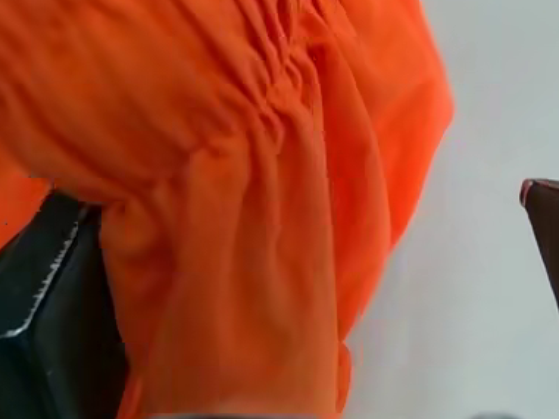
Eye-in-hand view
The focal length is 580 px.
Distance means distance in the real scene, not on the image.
**Question:** Between pixel (197, 284) and pixel (144, 352), how far is it?
**Answer:** About 1.3 centimetres

**Question:** Between pixel (102, 87) and pixel (158, 97), how far is it?
**Answer:** About 0.6 centimetres

**Question:** Between pixel (30, 11) and pixel (455, 384), how far is it?
**Answer:** About 22.7 centimetres

**Question:** Could you estimate how far pixel (30, 11) is from the camera?
**Answer:** About 6.3 centimetres

